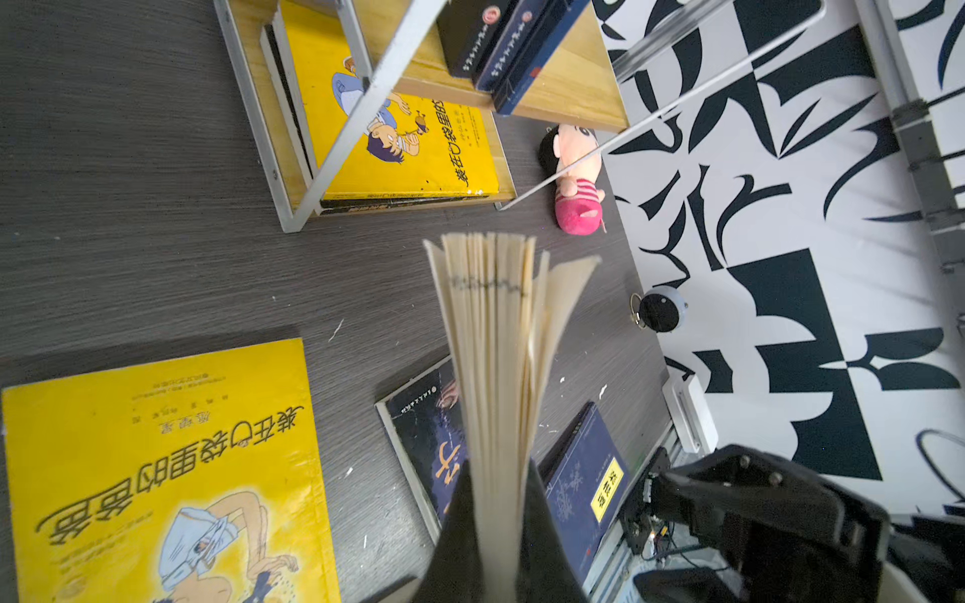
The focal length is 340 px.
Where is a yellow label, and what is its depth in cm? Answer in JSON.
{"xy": [614, 474], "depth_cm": 53.4}
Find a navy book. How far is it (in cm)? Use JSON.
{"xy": [561, 19], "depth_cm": 14.9}
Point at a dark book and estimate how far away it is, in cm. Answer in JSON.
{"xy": [470, 21], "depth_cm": 15.7}
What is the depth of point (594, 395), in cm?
56.8
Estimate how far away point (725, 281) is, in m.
0.731
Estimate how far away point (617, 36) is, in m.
0.686
